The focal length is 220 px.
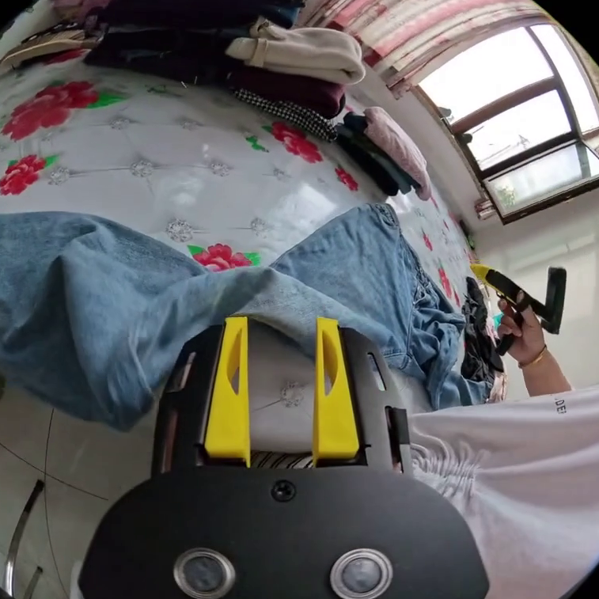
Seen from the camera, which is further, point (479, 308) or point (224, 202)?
point (479, 308)

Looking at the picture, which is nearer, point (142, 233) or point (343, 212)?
point (142, 233)

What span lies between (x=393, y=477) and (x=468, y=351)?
1.01 meters

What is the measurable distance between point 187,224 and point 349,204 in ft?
1.19

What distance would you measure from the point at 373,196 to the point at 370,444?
2.146 ft

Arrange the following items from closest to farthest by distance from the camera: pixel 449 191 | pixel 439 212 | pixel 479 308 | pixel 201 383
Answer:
pixel 201 383 < pixel 479 308 < pixel 439 212 < pixel 449 191

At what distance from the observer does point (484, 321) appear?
2.876 feet

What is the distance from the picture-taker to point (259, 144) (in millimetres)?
363

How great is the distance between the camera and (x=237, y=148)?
0.33 meters

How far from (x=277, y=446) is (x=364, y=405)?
20.3cm

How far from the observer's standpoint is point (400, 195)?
2.516 feet

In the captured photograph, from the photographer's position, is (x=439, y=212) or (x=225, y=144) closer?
(x=225, y=144)

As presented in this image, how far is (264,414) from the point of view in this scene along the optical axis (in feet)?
0.71

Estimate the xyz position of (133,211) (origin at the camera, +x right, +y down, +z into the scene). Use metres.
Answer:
(-0.183, -0.102, 0.197)

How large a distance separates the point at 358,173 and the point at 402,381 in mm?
550

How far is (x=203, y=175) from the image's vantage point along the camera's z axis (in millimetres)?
269

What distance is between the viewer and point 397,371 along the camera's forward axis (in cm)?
39.2

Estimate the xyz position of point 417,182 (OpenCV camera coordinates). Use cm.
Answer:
(35.1, -35.2, 56.6)

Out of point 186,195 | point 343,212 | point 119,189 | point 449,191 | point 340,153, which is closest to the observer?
point 119,189

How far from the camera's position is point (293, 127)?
463mm

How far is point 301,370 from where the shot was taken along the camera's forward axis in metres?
0.26

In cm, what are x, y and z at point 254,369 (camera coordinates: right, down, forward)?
(-4.8, 7.4, 22.7)

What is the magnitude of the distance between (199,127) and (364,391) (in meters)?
0.43
